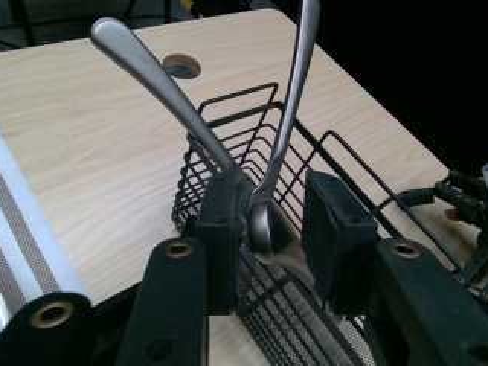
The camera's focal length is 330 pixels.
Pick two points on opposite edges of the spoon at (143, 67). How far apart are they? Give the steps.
True size ≈ 9.9 cm
Edge pixels: (97, 22), (229, 152)
Apparent size = √((229 − 97)² + (152 − 22)²) = 185 px
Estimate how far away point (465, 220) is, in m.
0.360
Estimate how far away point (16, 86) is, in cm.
34.2
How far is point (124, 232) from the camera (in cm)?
29.0
